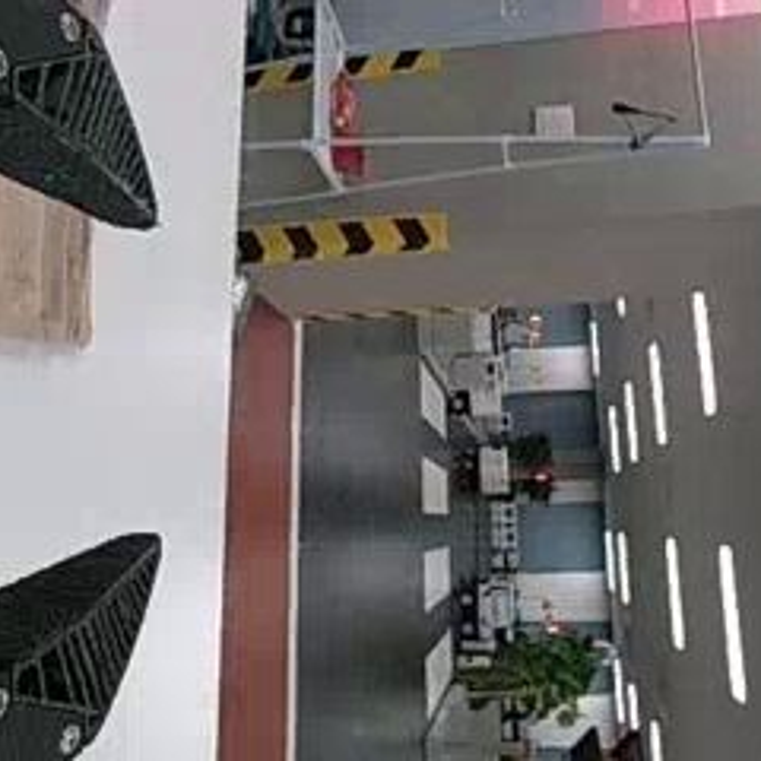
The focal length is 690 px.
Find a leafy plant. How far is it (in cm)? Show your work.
Location: (540, 673)
Opposite edges: (523, 711), (536, 639)
Size in the image = √((536 − 523)² + (711 − 639)²) = 73 px
Actual size ≈ 92.2 cm
Distance = focal length × actual size / size in the image = 690 × 92.2 / 73 = 871.5 cm
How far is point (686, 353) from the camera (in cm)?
733.3
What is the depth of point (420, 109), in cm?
232.4
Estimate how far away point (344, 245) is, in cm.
229.1
